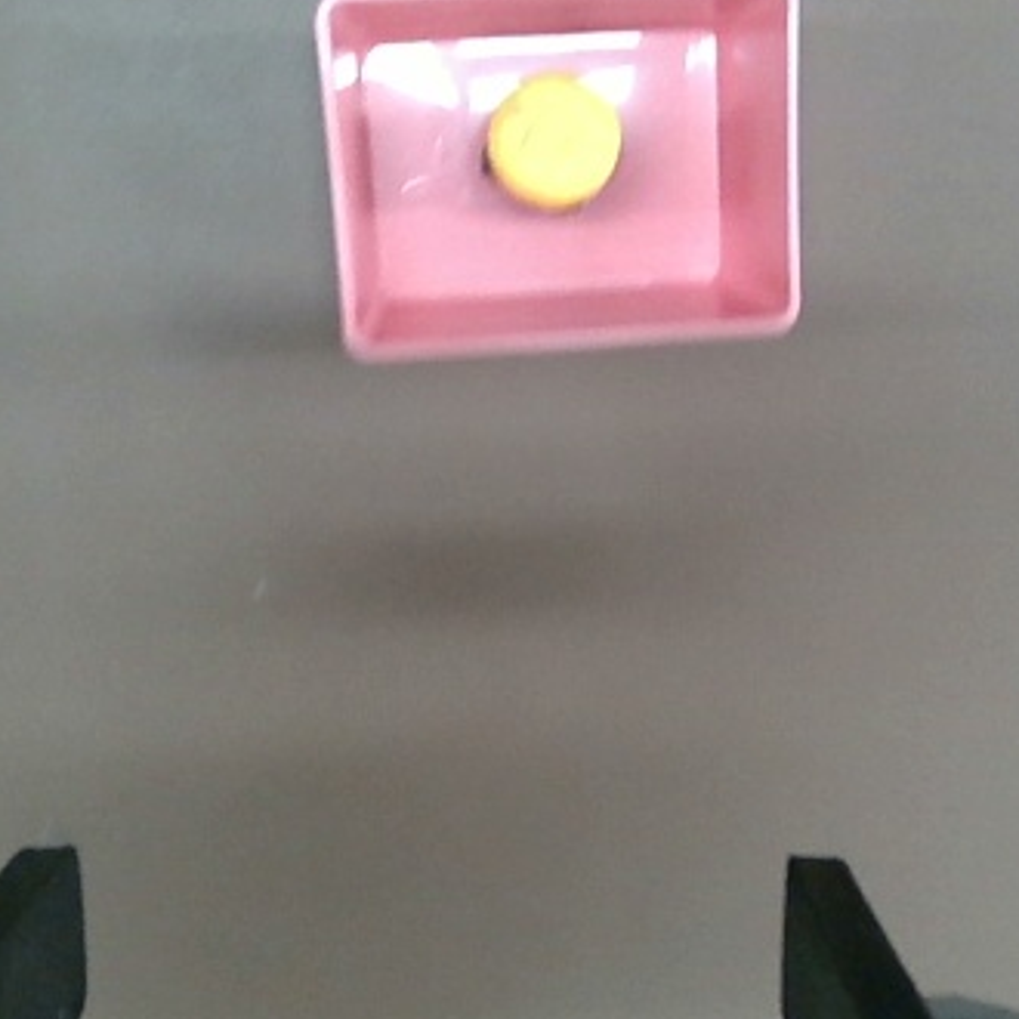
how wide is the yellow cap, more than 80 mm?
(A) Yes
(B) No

B

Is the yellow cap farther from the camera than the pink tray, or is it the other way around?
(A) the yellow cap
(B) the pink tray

B

